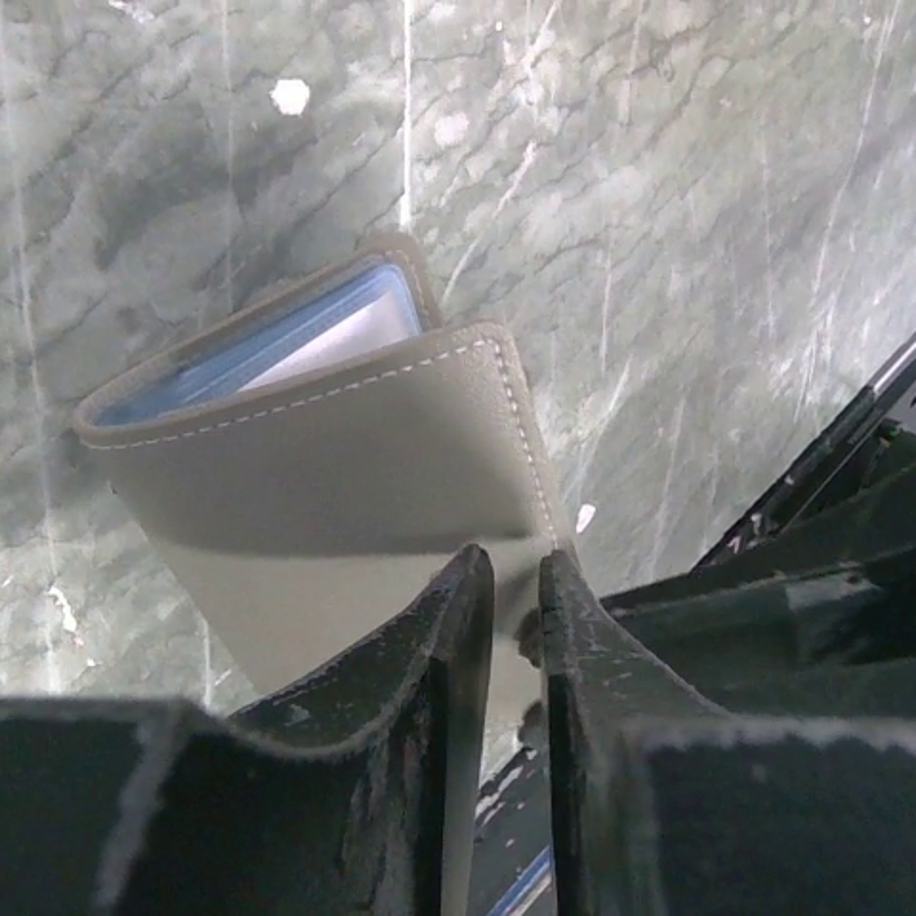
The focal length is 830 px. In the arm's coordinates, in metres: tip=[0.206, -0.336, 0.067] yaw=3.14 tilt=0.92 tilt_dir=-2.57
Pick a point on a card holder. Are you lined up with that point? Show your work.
Card holder: pixel (310, 472)
Spot straight below the gripper: (508, 557)
Gap right in the image ≈ -0.026 m
Gap up in the image ≈ 0.020 m
Image right, in the arm's axes = (cos(yaw), sin(yaw)) = (cos(3.14), sin(3.14)) = (-1.000, 0.002)
Image up, in the arm's axes = (-sin(yaw), cos(yaw)) = (-0.002, -1.000)
Move = gap right · image right + gap up · image up = -0.026 · (-1.000, 0.002) + 0.020 · (-0.002, -1.000) = (0.026, -0.020) m
Target = tip + move = (0.206, -0.336) + (0.026, -0.020) = (0.232, -0.356) m
Length of the move = √(0.026² + (-0.020)²) = 0.033 m
Lined up (within 0.02 m)? 0.033 ≥ 0.02, so no
